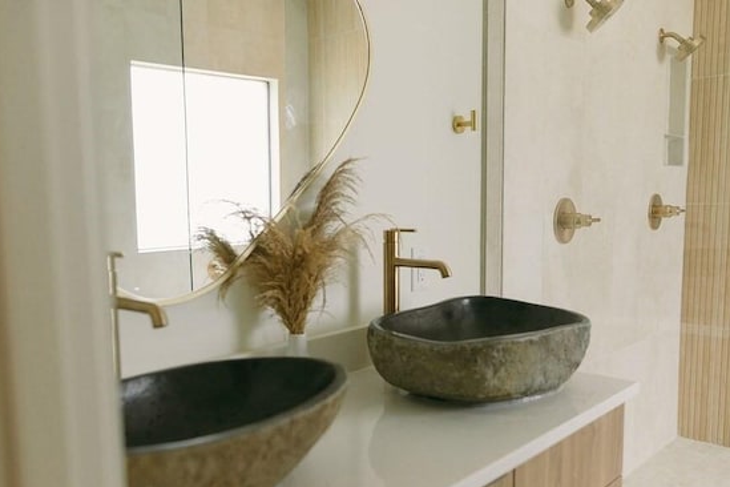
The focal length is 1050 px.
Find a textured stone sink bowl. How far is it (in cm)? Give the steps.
Location: (479, 349)
Edge pixels: (370, 351), (585, 346)
Apparent span = sqrt((585 - 370)**2 + (351 - 346)**2) = 215 px
Actual span ~ 39.8 cm
Depth = focal length * actual span / apparent span = 1050 * 39.8 / 215 = 194.4 cm
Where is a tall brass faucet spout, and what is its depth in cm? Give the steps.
Location: (128, 306)
Edge pixels: (120, 253), (120, 377)
Apparent span = 377 - 253 = 124 px
Actual span ~ 18.5 cm
Depth = focal length * actual span / apparent span = 1050 * 18.5 / 124 = 156.7 cm
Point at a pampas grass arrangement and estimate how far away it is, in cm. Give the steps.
Location: (295, 250)
Edge pixels: (221, 296), (359, 180)
Apparent span = sqrt((359 - 221)**2 + (296 - 180)**2) = 180 px
Actual span ~ 34.5 cm
Depth = focal length * actual span / apparent span = 1050 * 34.5 / 180 = 201.2 cm
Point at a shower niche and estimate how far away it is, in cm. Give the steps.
Location: (677, 115)
Edge pixels: (674, 165), (678, 61)
Apparent span = sqrt((678 - 674)**2 + (165 - 61)**2) = 104 px
Actual span ~ 35.6 cm
Depth = focal length * actual span / apparent span = 1050 * 35.6 / 104 = 359.4 cm
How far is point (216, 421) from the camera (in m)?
1.733
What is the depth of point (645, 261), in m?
3.430
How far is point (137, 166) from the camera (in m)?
1.793
